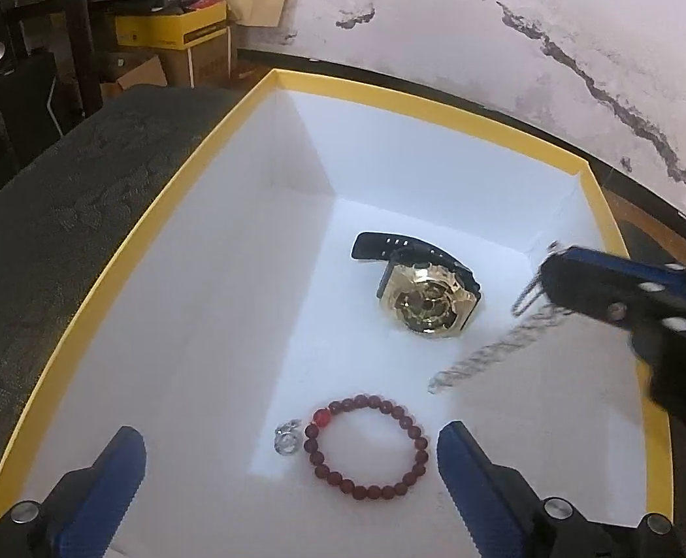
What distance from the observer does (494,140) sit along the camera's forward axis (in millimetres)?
260

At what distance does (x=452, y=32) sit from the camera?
1.234 meters

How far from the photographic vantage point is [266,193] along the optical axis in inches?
12.19

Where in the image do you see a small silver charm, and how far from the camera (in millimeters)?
(287, 438), 201 millimeters

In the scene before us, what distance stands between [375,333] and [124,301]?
157mm

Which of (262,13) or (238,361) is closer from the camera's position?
(238,361)

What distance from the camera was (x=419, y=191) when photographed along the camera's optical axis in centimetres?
30.9

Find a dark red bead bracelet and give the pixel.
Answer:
(367, 447)

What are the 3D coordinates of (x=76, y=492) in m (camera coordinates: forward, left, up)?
(0.063, 0.057, -0.046)

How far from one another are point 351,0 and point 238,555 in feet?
5.209

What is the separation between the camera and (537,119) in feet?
4.521

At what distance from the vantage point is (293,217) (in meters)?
0.308

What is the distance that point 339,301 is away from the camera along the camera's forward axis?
0.868ft

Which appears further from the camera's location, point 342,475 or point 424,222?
point 424,222

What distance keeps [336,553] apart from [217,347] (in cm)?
13.5

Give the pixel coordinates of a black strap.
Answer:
(413,249)

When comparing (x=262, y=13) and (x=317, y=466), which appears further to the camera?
(x=262, y=13)

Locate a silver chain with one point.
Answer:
(488, 353)

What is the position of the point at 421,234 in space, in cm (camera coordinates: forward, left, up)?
(32.0, -6.3, 3.6)

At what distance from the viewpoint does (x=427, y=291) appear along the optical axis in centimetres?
23.6

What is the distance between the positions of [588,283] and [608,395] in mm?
106
